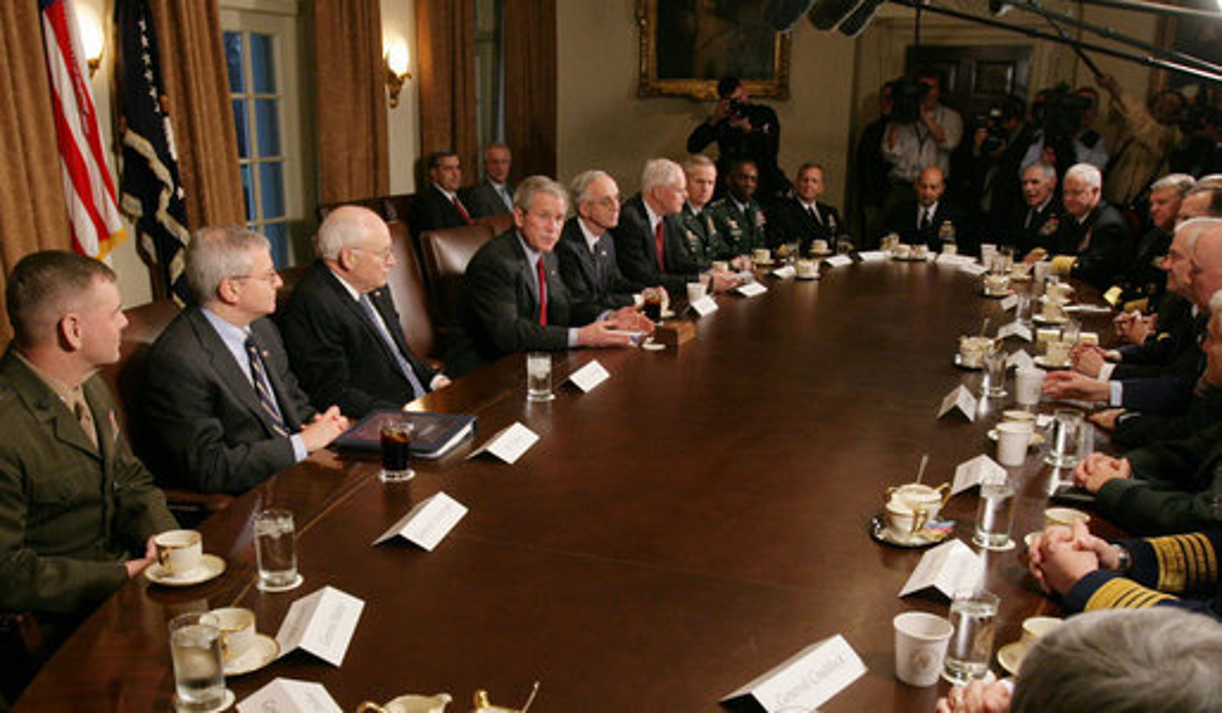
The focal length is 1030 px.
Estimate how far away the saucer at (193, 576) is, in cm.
164.1
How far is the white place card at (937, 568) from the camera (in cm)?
170.6
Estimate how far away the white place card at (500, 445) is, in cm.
231.2
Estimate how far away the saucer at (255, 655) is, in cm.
142.1
